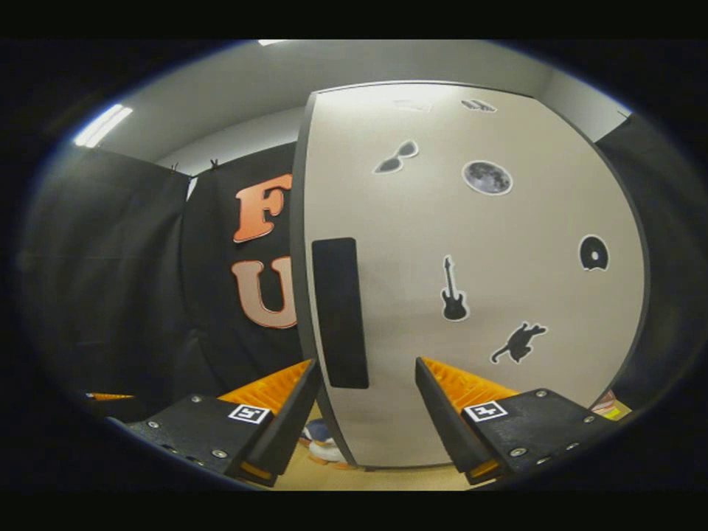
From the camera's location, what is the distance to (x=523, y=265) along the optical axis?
0.486 feet

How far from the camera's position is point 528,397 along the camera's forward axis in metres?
0.064

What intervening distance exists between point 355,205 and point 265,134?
1.882 m

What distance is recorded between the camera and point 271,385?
0.343ft

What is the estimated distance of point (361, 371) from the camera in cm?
16.9

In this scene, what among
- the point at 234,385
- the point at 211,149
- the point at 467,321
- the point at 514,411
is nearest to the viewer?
the point at 514,411

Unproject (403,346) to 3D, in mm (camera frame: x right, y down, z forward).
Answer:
(37, 70, 165)

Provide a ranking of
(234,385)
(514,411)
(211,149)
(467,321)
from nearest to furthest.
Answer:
(514,411), (467,321), (234,385), (211,149)

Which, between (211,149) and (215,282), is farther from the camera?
(211,149)

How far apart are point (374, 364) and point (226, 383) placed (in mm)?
1129

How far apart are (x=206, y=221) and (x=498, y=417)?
1307mm

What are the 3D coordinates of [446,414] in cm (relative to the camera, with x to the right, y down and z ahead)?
(4.0, 7.4, 7.8)

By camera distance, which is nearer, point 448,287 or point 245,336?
point 448,287

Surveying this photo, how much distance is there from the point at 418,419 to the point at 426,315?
0.108 metres

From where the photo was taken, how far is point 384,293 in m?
0.171

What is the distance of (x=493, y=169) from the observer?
159 mm

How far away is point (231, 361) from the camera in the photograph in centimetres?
91.9

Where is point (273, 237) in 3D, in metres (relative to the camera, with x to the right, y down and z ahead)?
(-0.324, -0.126, 0.900)

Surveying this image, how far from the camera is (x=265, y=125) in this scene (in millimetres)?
1535

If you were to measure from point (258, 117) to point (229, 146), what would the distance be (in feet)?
1.333

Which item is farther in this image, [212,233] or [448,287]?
[212,233]

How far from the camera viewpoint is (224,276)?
958 mm

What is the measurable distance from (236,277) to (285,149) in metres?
0.706
